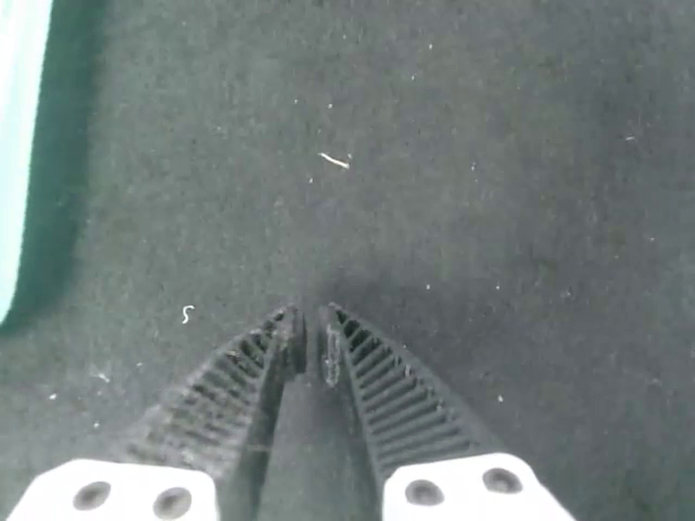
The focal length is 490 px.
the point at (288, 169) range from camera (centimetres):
16.9
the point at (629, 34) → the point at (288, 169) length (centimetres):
13.5
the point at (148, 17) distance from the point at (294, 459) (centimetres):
15.9
